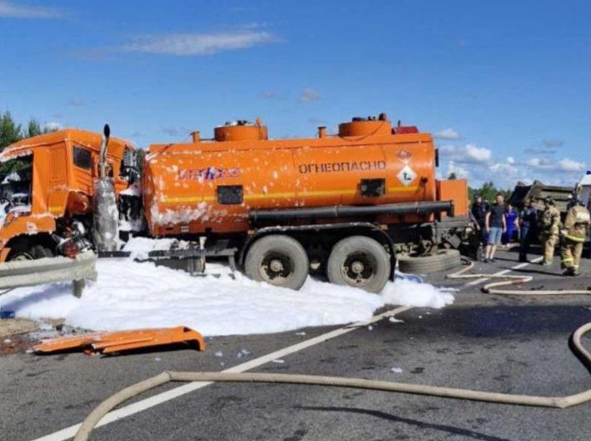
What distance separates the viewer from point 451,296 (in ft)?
34.8

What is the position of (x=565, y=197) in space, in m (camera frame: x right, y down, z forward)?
(9.44, -0.82, 23.77)

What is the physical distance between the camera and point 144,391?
5.11m

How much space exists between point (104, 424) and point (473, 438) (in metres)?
2.32

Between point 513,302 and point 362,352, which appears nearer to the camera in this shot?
point 362,352

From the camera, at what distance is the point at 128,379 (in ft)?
18.3

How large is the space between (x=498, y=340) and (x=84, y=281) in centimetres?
518

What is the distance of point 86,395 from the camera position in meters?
5.14

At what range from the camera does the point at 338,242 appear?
1125 cm

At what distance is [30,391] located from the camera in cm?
532

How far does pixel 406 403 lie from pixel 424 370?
1094 millimetres

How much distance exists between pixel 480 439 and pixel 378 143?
7584 millimetres

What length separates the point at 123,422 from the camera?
445 centimetres

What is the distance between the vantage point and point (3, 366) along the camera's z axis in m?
6.13

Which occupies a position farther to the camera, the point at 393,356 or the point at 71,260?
the point at 71,260

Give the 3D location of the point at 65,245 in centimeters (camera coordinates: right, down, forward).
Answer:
(-368, 40, 1113)

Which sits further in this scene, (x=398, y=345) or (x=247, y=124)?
(x=247, y=124)

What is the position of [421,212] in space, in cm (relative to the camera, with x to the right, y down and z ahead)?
(205, -13, 1112)

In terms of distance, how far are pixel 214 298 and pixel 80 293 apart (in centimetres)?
172

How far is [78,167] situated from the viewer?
37.4 feet

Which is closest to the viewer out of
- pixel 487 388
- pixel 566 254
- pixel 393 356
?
pixel 487 388

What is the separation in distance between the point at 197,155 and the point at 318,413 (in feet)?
23.2

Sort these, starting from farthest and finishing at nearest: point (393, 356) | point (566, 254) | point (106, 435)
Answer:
point (566, 254) > point (393, 356) > point (106, 435)
